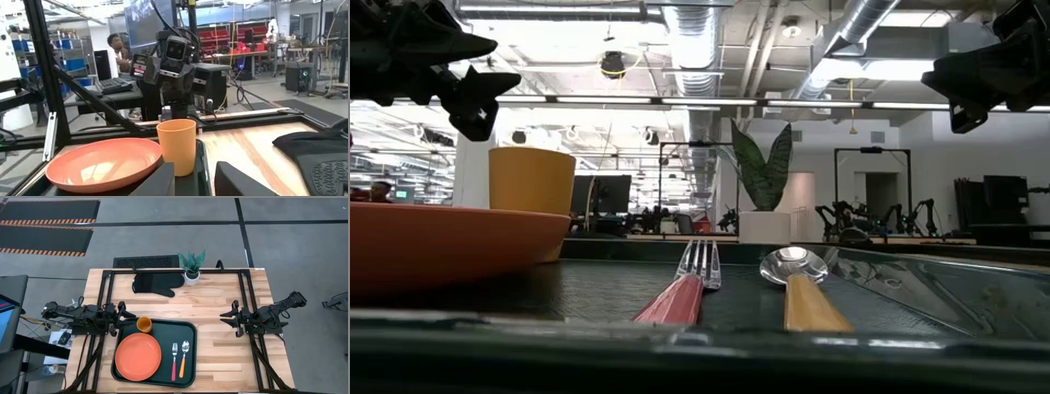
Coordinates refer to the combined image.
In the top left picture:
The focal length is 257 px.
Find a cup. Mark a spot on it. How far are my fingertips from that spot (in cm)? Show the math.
Where the fingertips would meet: pixel (194, 173), depth ≈ 10.9 cm
Cup: pixel (176, 146), depth ≈ 48.8 cm
Forward = object depth − fingertip depth = 48.8 − 10.9 = 37.9 cm
Right of the fingertips ≈ 0.2 cm
Down from the fingertips ≈ 1.3 cm
Total distance = √(forward² + right² + down²) = √(37.9² + 0.2² + 1.3²) = 37.9 cm
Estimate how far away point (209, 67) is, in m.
0.613
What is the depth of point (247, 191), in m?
0.076
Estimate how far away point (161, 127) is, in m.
0.530
